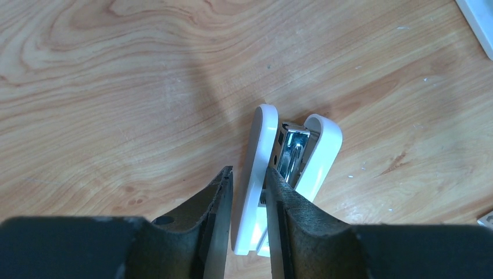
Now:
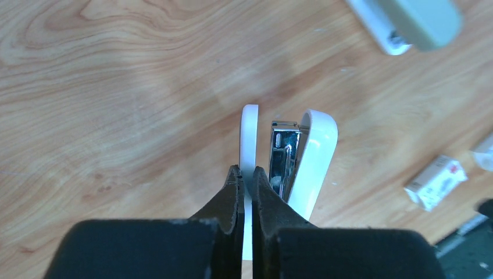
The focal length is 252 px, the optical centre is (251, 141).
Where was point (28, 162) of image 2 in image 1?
[59, 171]
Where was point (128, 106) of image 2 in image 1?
[161, 117]
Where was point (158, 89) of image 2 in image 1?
[196, 98]
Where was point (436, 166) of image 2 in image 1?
out of view
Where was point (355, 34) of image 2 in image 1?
[452, 32]
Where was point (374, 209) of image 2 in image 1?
hidden
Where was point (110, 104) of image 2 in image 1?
[142, 114]
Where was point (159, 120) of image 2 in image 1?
[196, 133]
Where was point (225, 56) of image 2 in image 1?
[279, 60]
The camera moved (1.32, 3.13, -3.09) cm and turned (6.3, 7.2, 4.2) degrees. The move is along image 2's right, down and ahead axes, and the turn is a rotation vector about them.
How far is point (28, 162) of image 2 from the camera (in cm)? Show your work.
In image 1: (59, 171)
Lens distortion: small
With the camera's turn undone = (59, 171) rotated by (-6.3, -7.2, -4.2) degrees = (2, 222)
Parallax in y = 222 - 162 = 60 px
Pixels from centre = 222 - 141 = 81 px
Depth = (focal length × move down - pixels from centre × move ahead) / parallax = (252 × 3.13 - 81 × (-3.09)) / 60 = (788.76 - (-250.29)) / 60 = 1039.05 / 60 = 17.3 cm
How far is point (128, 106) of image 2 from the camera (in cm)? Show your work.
In image 1: (161, 117)
Lens distortion: small
With the camera's turn undone = (161, 117) rotated by (-6.3, -7.2, -4.2) degrees = (123, 152)
Parallax in y = 152 - 106 = 46 px
Pixels from centre = 152 - 141 = 11 px
Depth = (focal length × move down - pixels from centre × move ahead) / parallax = (252 × 3.13 - 11 × (-3.09)) / 46 = (788.76 - (-33.99)) / 46 = 822.75 / 46 = 17.9 cm
